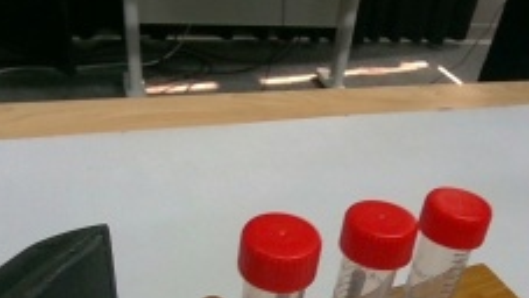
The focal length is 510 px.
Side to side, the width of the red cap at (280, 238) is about 0.019 m.
